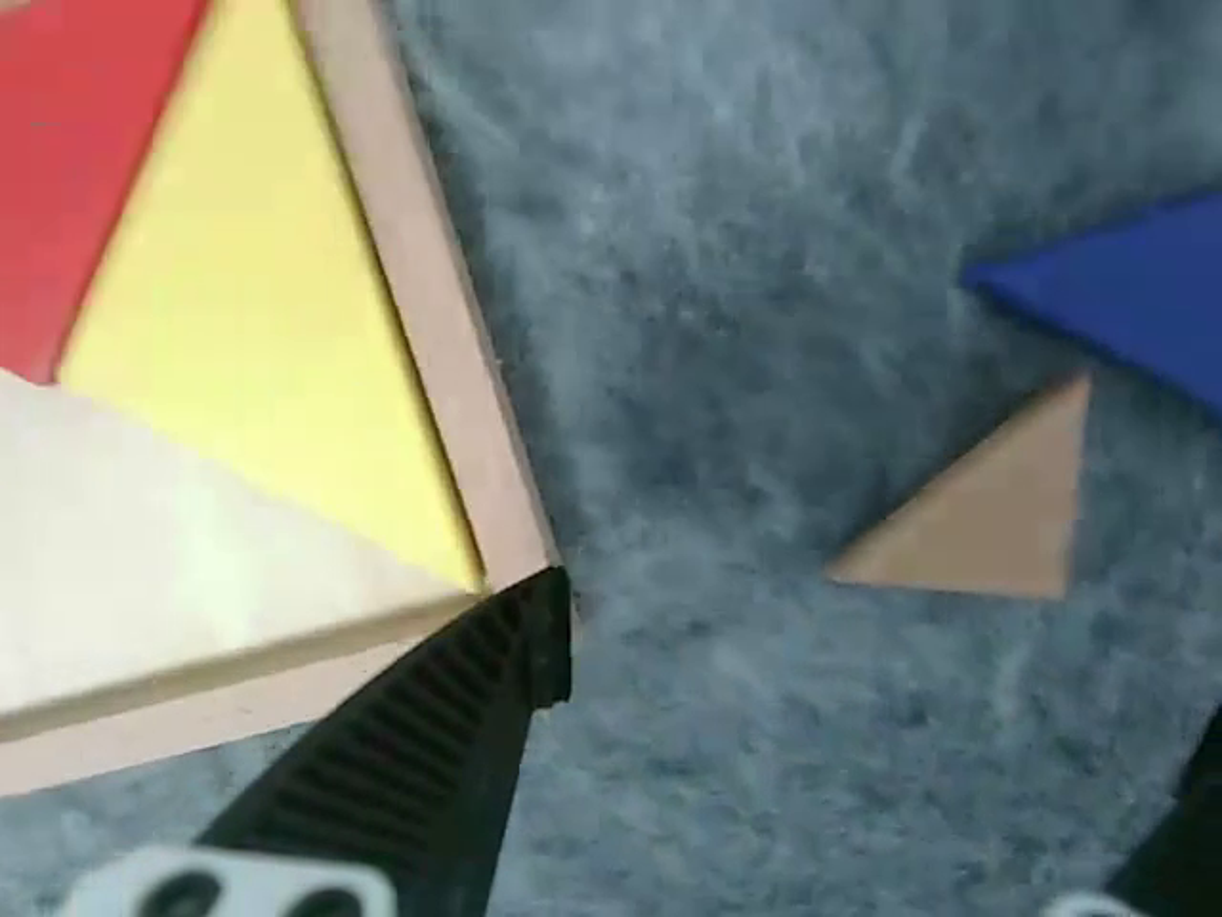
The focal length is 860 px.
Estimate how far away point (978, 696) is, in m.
0.150
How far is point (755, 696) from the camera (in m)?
0.150
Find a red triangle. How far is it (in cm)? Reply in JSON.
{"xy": [86, 65], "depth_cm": 11.6}
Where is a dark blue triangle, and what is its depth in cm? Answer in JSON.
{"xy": [1135, 287], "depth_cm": 12.5}
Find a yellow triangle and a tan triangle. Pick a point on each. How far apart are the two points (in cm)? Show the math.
Yellow triangle: pixel (239, 325), depth ≈ 12.5 cm
Tan triangle: pixel (986, 526), depth ≈ 13.3 cm
Difference across the image ≈ 11.5 cm
Depth difference = 13.3 − 12.5 = 0.8 cm
Distance = √(difference across the image² + depth difference²) = √(11.5² + 0.8²) = 11.5 cm
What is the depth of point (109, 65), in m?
0.116
